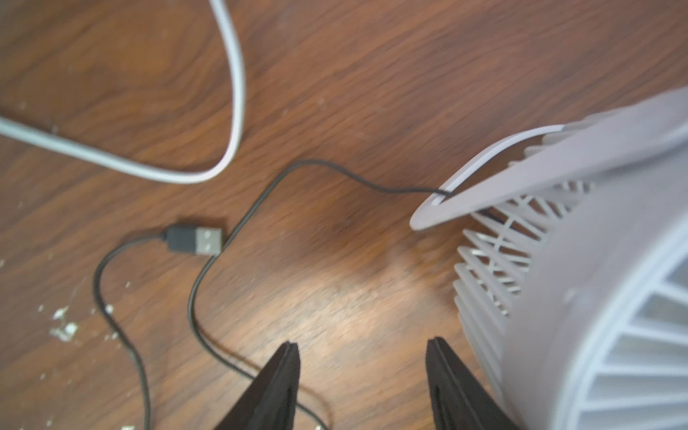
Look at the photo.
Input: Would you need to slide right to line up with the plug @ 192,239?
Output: no
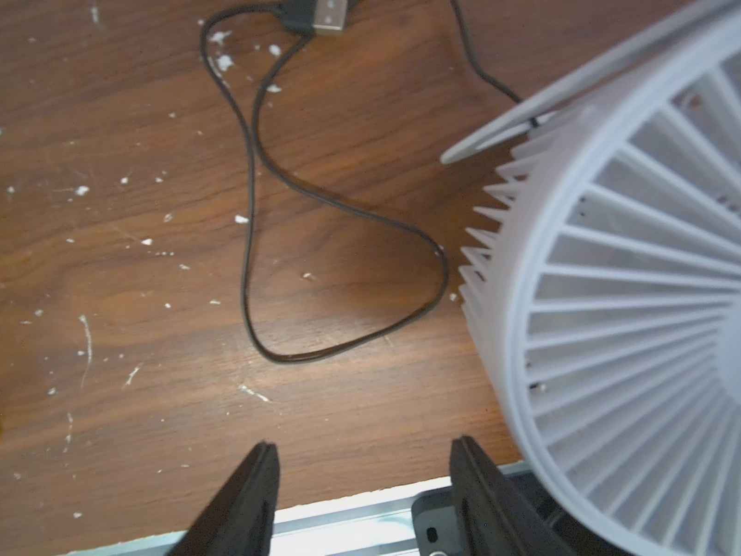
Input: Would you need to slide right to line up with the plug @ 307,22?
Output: no
